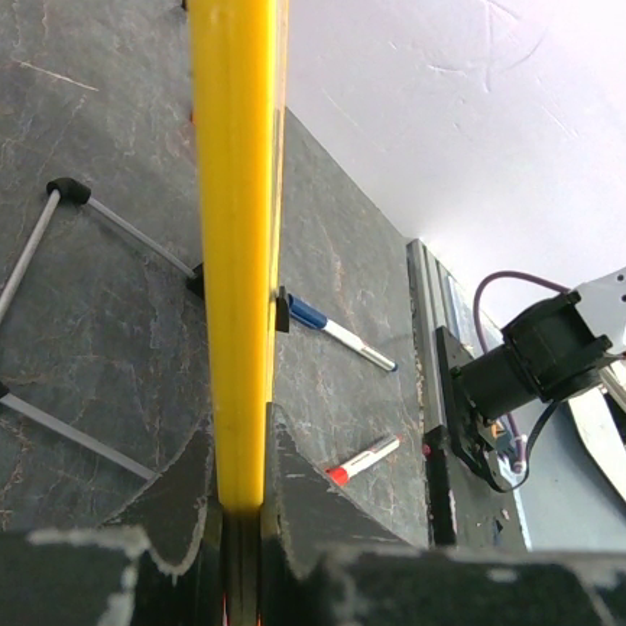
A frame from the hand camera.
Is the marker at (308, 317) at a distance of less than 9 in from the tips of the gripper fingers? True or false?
False.

